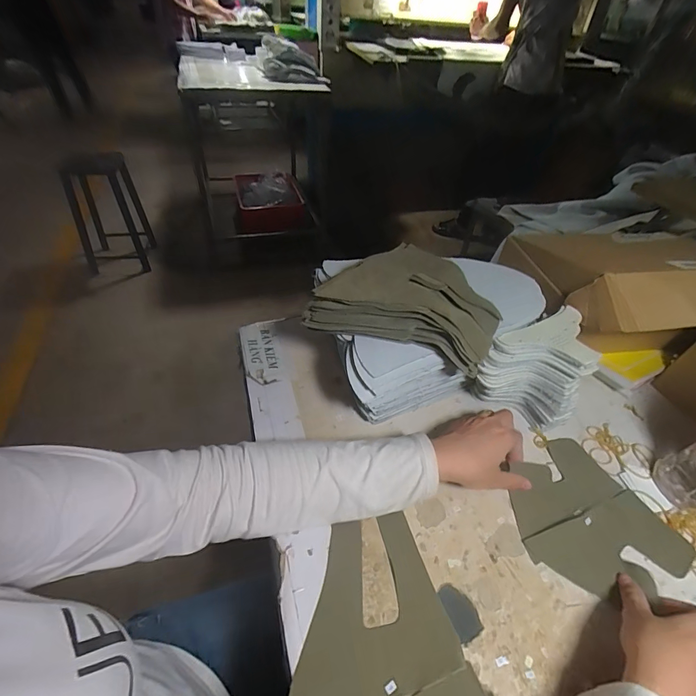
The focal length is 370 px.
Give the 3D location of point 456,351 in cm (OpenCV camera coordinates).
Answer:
(11.0, 0.3, 38.2)

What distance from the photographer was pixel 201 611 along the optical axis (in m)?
0.480

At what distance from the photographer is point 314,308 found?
402 millimetres

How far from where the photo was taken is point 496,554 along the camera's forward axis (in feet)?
1.184

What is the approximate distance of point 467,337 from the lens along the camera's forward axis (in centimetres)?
37.4

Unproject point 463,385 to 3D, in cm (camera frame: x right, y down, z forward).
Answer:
(15.1, 4.8, 48.7)

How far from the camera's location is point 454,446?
37.2cm

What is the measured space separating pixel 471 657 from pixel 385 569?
0.091 meters

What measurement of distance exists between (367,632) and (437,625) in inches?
2.33

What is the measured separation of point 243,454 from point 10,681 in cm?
20.2

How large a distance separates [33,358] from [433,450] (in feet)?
6.758

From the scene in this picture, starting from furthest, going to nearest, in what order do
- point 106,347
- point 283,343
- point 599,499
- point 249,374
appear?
1. point 106,347
2. point 283,343
3. point 249,374
4. point 599,499

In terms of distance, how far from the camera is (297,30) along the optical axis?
222.6cm

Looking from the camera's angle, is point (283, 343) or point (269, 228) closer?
point (283, 343)

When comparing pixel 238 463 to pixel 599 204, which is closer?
pixel 238 463

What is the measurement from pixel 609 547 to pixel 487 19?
236.6 centimetres

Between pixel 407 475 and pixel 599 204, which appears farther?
pixel 599 204

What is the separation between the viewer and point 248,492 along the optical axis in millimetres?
339

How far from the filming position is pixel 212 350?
70.52 inches

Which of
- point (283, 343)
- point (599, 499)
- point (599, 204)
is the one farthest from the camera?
point (599, 204)

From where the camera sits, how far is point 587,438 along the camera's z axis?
46.4 cm

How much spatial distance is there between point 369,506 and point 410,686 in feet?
0.432

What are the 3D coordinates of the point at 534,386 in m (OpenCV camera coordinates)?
(0.218, 0.045, 0.437)
